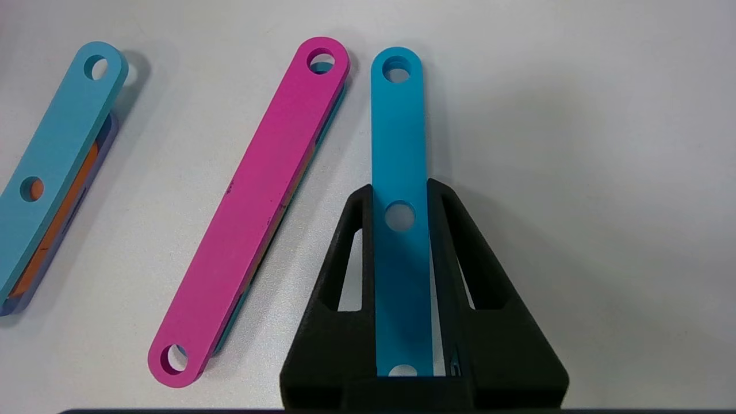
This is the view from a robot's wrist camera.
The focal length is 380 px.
1. If the pink strip near 267,177 tows the blue strip near 397,98 behind it, which way is the pair heading in the image, left or right? Format: JSON
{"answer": "left"}
2. Seen from behind a backlit sign showing this photo, does the pink strip near 267,177 appear to the left or right of the blue strip near 397,98? Format: JSON
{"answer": "right"}
